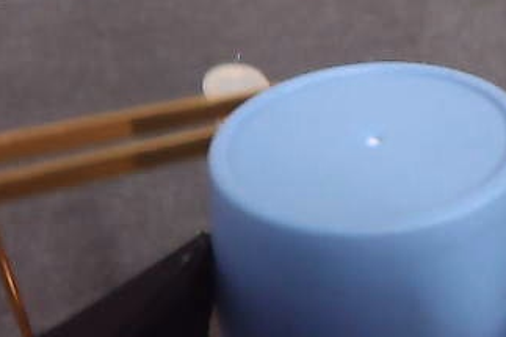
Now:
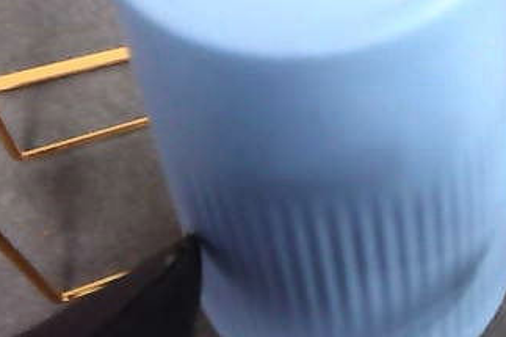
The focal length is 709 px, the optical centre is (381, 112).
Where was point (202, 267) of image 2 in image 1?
on the gripper
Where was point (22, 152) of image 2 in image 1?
out of view
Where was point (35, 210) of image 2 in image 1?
out of view
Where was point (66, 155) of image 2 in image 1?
out of view
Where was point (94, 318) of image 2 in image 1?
on the gripper
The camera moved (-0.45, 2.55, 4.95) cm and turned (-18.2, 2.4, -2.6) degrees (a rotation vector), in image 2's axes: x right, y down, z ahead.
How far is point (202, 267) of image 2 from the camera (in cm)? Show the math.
Match in image 1: it moves with the camera, so can't triangulate
Depth by eye ≈ 13.2 cm
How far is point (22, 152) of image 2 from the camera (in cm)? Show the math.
Match in image 1: out of view, so can't triangulate
Depth by eye ≈ 23.6 cm
